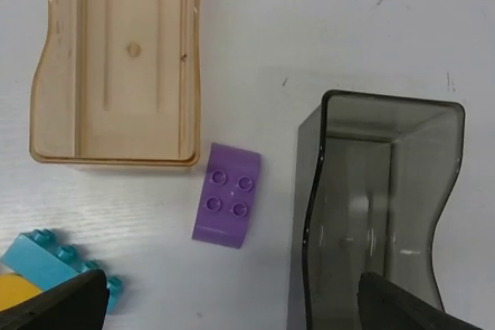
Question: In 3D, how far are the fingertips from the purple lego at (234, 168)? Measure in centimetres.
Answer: 12.7 cm

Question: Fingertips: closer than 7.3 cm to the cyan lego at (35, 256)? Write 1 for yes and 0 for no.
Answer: 0

